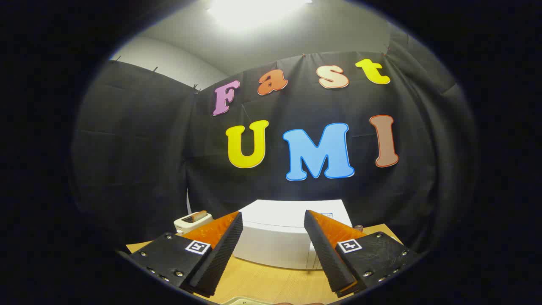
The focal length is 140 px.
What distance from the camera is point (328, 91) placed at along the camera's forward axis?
0.637 metres

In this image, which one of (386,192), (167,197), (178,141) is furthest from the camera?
(178,141)

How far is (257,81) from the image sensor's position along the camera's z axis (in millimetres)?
837

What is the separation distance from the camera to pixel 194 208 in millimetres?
932

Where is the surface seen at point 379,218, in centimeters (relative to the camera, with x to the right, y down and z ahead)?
(55.4, 36.8, 50.6)

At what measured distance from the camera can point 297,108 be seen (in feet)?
2.298

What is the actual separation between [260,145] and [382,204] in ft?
2.502

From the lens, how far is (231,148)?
32.78 inches

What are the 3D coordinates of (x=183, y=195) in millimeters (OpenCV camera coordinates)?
(-732, 346, 894)

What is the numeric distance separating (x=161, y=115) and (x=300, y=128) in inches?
41.17

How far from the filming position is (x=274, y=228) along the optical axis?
0.332 m

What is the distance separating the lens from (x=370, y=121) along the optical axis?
0.541 metres

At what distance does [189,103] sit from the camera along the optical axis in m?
1.029

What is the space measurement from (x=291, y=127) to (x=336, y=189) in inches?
16.56

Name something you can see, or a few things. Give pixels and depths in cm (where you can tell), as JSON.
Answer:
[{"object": "white toaster", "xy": [192, 221], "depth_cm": 49.5}, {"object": "white microwave", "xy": [279, 237], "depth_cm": 31.0}, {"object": "wooden table", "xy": [271, 286]}]

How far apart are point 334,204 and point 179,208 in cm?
107.4

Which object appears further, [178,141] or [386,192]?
[178,141]

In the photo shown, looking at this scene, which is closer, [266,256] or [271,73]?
[266,256]
